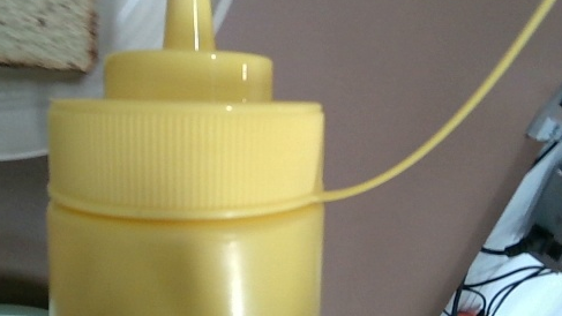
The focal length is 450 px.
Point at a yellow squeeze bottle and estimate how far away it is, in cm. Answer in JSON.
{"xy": [185, 212], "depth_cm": 7.0}
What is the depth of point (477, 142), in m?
0.39
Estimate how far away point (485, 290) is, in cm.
56.3
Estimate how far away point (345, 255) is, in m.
0.39
